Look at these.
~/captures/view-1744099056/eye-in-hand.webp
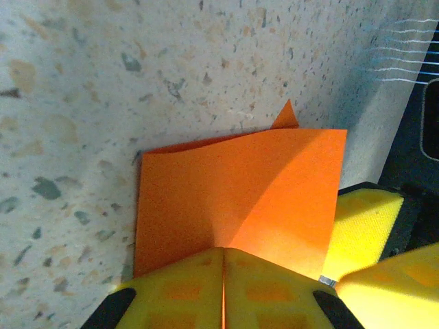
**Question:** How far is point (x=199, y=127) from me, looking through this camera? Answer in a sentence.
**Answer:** The range from the camera to point (x=199, y=127) is 2.7 in.

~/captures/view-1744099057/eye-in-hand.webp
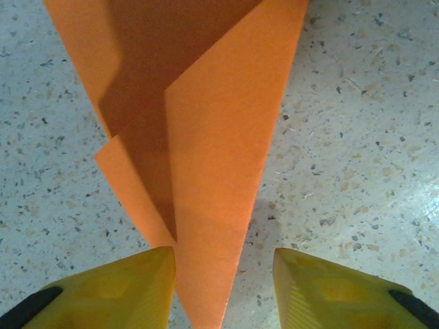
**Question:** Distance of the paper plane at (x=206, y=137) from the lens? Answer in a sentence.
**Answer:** The camera is separated from the paper plane at (x=206, y=137) by 4.3 in.

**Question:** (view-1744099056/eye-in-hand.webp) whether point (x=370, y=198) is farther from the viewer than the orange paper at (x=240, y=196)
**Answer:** Yes.

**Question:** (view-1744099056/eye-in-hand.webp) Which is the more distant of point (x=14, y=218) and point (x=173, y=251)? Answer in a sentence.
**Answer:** In terms of distance to the camera, between point (x=14, y=218) and point (x=173, y=251) the larger belongs to point (x=173, y=251).

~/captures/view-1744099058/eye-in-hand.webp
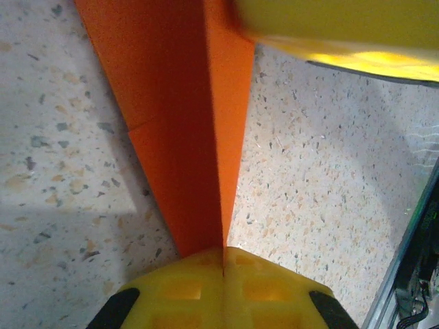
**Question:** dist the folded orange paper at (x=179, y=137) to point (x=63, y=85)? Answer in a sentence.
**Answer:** The vector from the folded orange paper at (x=179, y=137) to point (x=63, y=85) has a length of 1.2 in.

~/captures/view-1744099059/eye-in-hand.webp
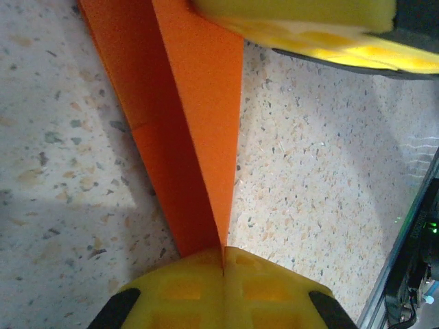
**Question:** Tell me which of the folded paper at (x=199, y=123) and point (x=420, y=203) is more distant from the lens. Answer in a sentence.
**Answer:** Between the folded paper at (x=199, y=123) and point (x=420, y=203), the more distant from the lens is point (x=420, y=203).

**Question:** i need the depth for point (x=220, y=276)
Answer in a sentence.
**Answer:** The distance from the camera to point (x=220, y=276) is 2.7 in.

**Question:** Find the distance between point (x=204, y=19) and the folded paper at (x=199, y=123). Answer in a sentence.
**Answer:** As the crow flies, point (x=204, y=19) to the folded paper at (x=199, y=123) is 1.0 in.

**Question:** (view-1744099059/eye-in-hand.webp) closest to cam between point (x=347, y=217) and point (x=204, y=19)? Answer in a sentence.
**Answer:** Comparing point (x=347, y=217) with point (x=204, y=19), the nearer to the camera is point (x=204, y=19).

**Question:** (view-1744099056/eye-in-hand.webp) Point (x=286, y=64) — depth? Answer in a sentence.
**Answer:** The distance between the lens and point (x=286, y=64) is 3.7 in.

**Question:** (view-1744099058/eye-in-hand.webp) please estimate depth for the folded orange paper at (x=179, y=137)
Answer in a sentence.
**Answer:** The folded orange paper at (x=179, y=137) appears at a camera distance of 3.0 in.

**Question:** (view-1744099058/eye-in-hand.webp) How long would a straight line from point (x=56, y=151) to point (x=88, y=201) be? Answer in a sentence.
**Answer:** Measured point to point, point (x=56, y=151) and point (x=88, y=201) are 0.6 in apart.

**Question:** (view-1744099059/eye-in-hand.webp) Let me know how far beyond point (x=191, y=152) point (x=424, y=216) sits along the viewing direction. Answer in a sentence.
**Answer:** Behind point (x=191, y=152), at a greater camera distance, sits point (x=424, y=216), by 8.7 in.

